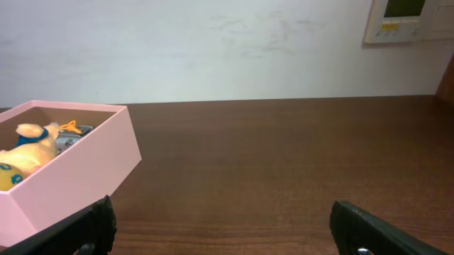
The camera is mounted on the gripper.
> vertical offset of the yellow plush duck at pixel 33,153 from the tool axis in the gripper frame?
Go 10.1 centimetres down.
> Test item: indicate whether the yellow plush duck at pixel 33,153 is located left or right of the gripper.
Should be left.
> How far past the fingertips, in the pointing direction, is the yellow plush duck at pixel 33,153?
The yellow plush duck at pixel 33,153: 21.1 centimetres.
